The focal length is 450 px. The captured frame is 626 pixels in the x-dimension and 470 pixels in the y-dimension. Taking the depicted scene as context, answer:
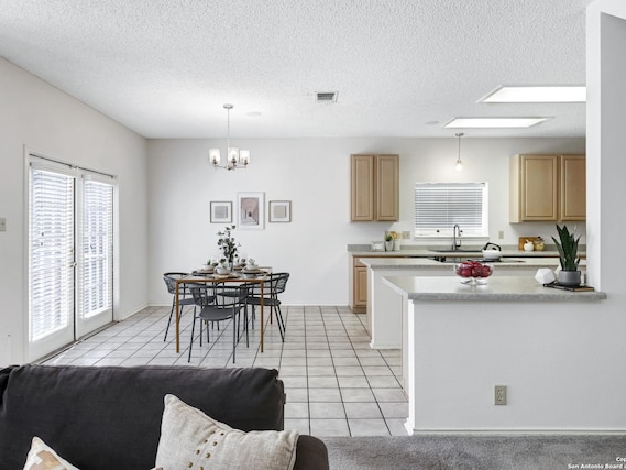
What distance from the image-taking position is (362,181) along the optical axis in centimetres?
679

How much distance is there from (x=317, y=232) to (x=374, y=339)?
2740 mm

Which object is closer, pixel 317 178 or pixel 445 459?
pixel 445 459

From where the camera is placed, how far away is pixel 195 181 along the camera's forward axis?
7004mm

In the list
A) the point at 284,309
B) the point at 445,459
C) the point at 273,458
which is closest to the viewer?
the point at 273,458

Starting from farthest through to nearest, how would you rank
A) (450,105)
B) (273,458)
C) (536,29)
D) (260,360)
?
(450,105) > (260,360) > (536,29) > (273,458)

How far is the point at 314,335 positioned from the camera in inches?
204

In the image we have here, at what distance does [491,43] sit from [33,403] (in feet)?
11.7

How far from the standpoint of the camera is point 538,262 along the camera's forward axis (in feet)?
15.0

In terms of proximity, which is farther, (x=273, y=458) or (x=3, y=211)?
(x=3, y=211)

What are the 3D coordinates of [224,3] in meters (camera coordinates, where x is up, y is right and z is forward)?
(1.43, -0.55, 2.77)

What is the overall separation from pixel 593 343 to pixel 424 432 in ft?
3.66

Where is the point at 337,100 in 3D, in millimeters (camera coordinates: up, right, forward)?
(1456, 262, 4865)

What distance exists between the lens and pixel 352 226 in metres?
7.05

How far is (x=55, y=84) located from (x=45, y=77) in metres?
0.19

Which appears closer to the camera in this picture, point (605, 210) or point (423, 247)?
point (605, 210)

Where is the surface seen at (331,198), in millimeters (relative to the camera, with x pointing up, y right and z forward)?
(569, 292, 7033)

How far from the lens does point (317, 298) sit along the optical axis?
277 inches

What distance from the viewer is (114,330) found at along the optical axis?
5.36m

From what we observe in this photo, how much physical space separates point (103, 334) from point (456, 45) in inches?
186

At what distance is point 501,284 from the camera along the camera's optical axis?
9.78ft

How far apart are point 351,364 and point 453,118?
3.43 metres

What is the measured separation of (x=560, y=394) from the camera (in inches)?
104
